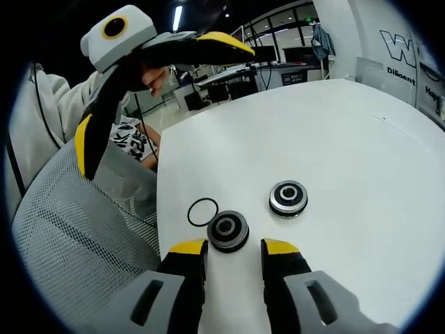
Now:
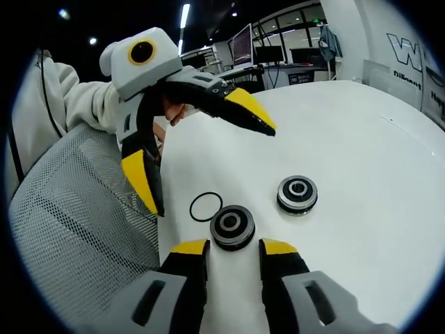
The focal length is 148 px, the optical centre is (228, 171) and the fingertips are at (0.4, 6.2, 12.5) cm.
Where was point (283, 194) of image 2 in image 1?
[274, 199]
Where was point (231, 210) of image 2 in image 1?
[226, 215]
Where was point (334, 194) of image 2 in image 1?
[325, 196]
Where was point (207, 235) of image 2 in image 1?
[205, 236]
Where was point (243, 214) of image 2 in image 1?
[237, 219]
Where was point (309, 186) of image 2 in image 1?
[299, 190]
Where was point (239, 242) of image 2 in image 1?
[235, 245]
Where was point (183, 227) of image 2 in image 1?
[181, 231]
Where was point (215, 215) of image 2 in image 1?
[211, 220]
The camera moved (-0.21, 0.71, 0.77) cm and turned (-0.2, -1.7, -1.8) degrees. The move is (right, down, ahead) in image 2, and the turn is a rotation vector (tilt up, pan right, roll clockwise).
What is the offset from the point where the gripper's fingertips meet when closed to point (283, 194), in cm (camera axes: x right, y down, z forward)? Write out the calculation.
Match in image 1: (274, 199)
Lens distortion: small
Without the rotation = (274, 199) rotated by (0.2, 1.7, 1.8) degrees = (278, 200)
Disparity in y = 200 - 194 = 6 px, too small to triangulate
Estimated depth: about 13.7 cm
Right of the camera: about 5.3 cm
Down from the camera: about 2.3 cm
From the fingertips = (right, down, depth) - fingertips = (5.3, 2.3, 13.7) - (0.4, 6.2, 12.5) = (4.9, -3.9, 1.2) cm
Between the fingers? no
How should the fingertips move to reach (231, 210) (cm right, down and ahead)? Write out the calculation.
Match in image 1: (226, 215)
Lens distortion: small
Without the rotation = (226, 215) rotated by (0.2, 1.7, 1.8) degrees = (229, 214)
Disparity in y = 214 - 210 = 4 px, too small to triangulate
Estimated depth: about 13.9 cm
Right of the camera: about 0.2 cm
Down from the camera: about 3.8 cm
From the fingertips = (right, down, depth) - fingertips = (0.2, 3.8, 13.9) - (0.4, 6.2, 12.5) = (-0.2, -2.4, 1.4) cm
Between the fingers? no
